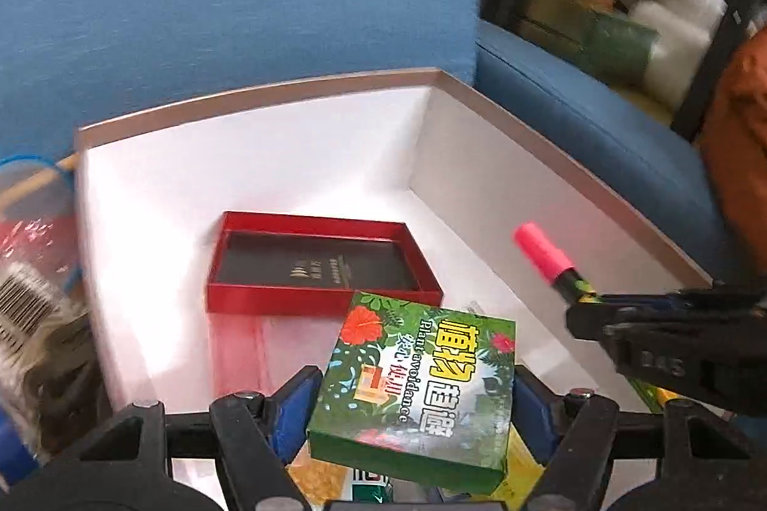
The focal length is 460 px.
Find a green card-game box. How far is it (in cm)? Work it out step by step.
Location: (415, 388)
Opposite edges: (325, 375), (512, 411)
Size in pixels = sqrt((512 - 325)**2 + (411 - 375)**2) = 190 px
True size ~ 5.7 cm
Distance = focal length * true size / size in pixels = 460 * 5.7 / 190 = 13.8 cm
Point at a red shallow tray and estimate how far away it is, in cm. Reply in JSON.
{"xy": [322, 264], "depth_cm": 30.2}
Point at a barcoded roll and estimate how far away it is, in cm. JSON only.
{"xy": [17, 314], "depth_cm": 17.2}
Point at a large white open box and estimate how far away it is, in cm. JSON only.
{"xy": [272, 165], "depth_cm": 30.6}
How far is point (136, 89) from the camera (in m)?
0.235
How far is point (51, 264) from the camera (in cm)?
22.4
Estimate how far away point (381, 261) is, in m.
0.322
